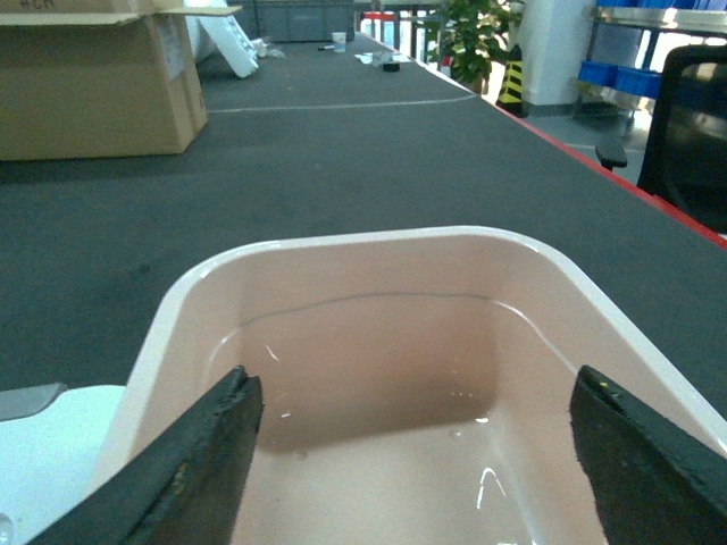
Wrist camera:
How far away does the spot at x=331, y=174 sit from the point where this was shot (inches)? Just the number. 32.4
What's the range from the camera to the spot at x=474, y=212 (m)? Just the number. 0.688
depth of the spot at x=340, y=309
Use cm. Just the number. 30.4
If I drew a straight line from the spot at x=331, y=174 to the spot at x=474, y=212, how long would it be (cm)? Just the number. 27.9
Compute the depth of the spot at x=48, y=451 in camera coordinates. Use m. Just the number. 0.318
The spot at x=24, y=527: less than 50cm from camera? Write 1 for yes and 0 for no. 1
